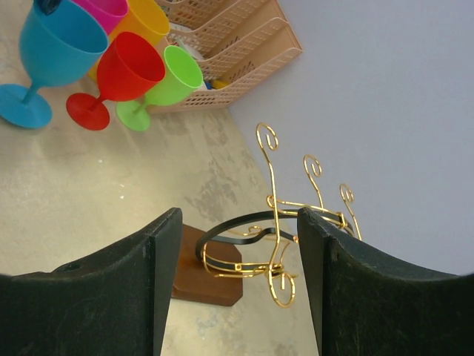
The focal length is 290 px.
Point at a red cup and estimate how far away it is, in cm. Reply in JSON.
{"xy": [122, 84], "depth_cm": 41.7}
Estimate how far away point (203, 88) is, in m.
0.745
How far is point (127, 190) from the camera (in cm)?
51.2
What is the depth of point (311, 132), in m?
0.790
